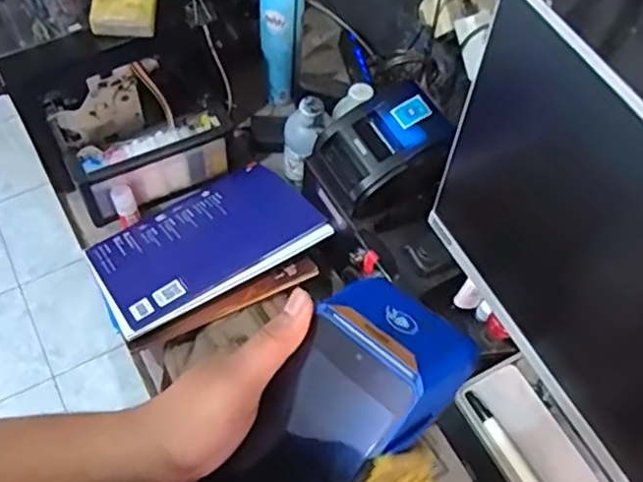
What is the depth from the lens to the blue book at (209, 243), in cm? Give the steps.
Edge pixels: (104, 300), (304, 197)
True size parallel to the image plane ≈ 31.8 cm
Apparent size = √((304 - 104)² + (300 - 197)²) = 225 px
Focal length ≈ 620 px
Distance from the camera = focal length · true size / apparent size = 620 · 31.8 / 225 = 87.6 cm
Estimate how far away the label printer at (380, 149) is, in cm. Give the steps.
Edge pixels: (329, 191), (445, 115)
True size parallel to the image plane ≈ 17.3 cm
Apparent size = √((445 - 329)² + (191 - 115)²) = 139 px
Distance from the camera = focal length · true size / apparent size = 620 · 17.3 / 139 = 77.2 cm
